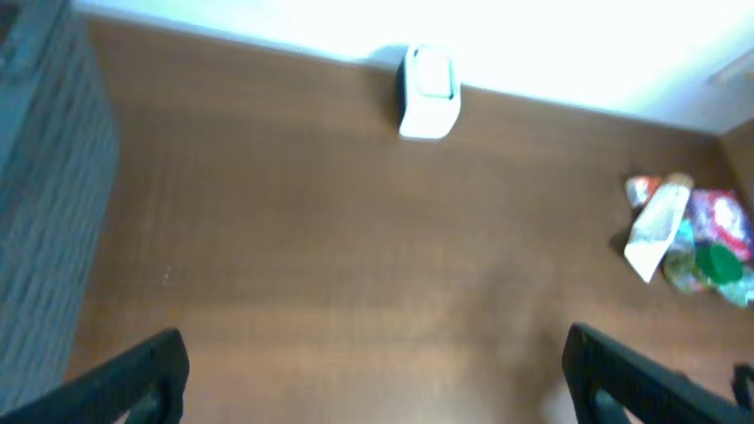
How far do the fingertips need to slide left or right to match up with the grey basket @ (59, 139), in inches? 9.6 in to the left
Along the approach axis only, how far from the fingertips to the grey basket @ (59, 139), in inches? 8.4 in
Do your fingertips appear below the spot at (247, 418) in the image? no
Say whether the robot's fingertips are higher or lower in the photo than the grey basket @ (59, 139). lower
